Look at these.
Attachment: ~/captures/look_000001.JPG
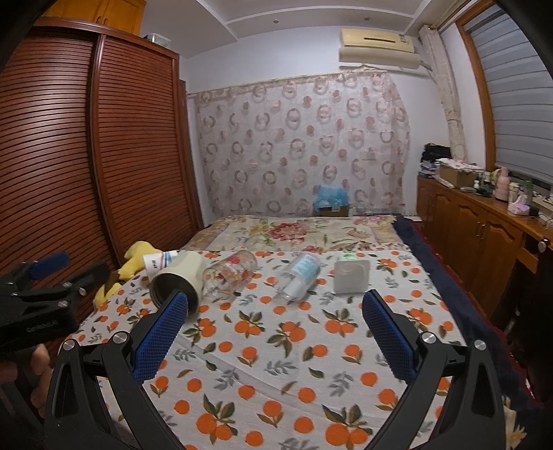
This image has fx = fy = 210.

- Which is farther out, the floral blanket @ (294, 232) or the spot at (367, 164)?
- Of the floral blanket @ (294, 232) and the spot at (367, 164), the one with the larger depth is the spot at (367, 164).
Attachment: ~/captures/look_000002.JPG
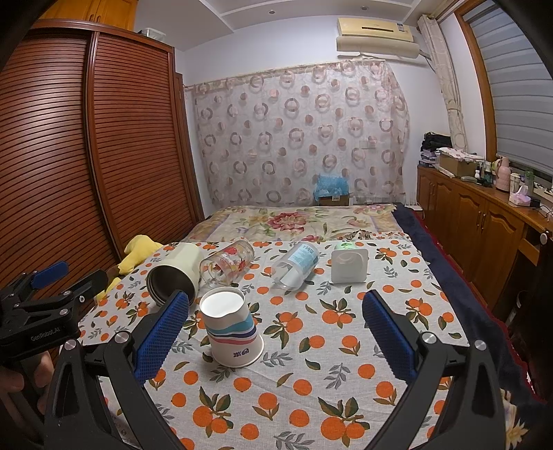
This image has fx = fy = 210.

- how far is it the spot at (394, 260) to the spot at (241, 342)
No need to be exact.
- The real-world distance between the spot at (394, 260) and the spot at (241, 342) is approximately 1 ft.
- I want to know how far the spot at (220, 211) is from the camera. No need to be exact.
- Relative to the camera, the spot at (220, 211) sits at a depth of 5 ft.
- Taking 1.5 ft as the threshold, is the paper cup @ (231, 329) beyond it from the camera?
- nope
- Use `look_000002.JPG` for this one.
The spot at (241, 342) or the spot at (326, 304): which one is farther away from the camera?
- Between the spot at (241, 342) and the spot at (326, 304), the one lying at greater depth is the spot at (326, 304).
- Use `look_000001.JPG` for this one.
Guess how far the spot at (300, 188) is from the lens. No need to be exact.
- The distance between the lens and the spot at (300, 188) is 7 ft.
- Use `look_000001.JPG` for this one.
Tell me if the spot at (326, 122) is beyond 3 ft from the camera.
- yep
